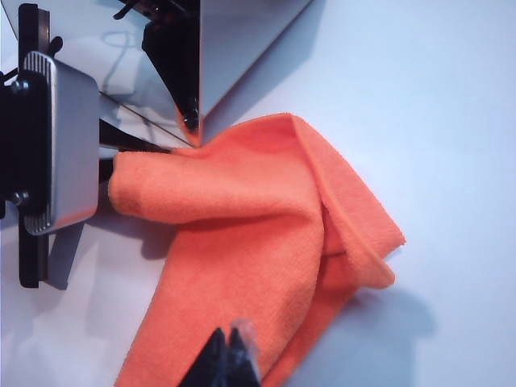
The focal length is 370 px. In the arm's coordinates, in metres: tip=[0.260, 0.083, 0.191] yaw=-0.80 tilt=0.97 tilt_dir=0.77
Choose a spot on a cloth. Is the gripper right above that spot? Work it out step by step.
Cloth: at (242, 234)
Where the gripper would land: (250, 348)
Gap right in the image ≈ -0.006 m
Gap up in the image ≈ 0.064 m
Image right, in the arm's axes = (cos(yaw), sin(yaw)) = (cos(-0.80), sin(-0.80)) = (0.697, -0.717)
Image up, in the arm's axes = (-sin(yaw), cos(yaw)) = (0.717, 0.697)
Move = gap right · image right + gap up · image up = -0.006 · (0.697, -0.717) + 0.064 · (0.717, 0.697) = (0.042, 0.049) m
Target = tip + move = (0.260, 0.083) + (0.042, 0.049) = (0.302, 0.132) m
Length of the move = √(0.042² + 0.049²) = 0.065 m
Lined up (within 0.02 m)? 0.065 ≥ 0.02, so no
